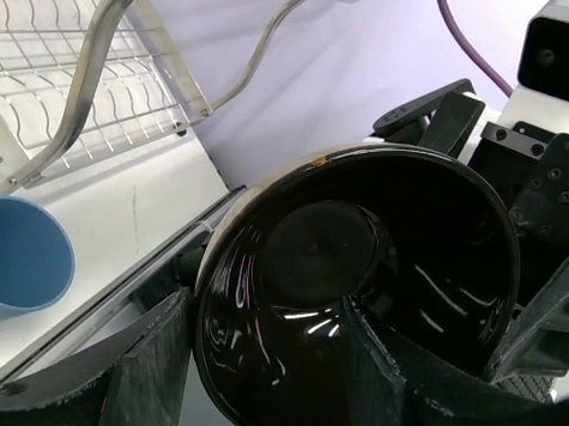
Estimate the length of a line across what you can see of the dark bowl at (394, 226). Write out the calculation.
Actual span ≈ 11.0 cm
Opposite edges: (201, 376), (501, 203)
Span in the image = √((501 - 201)² + (376 - 203)²) = 346 px
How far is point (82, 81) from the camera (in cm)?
35.7
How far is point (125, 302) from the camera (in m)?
0.556
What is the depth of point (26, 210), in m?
0.354
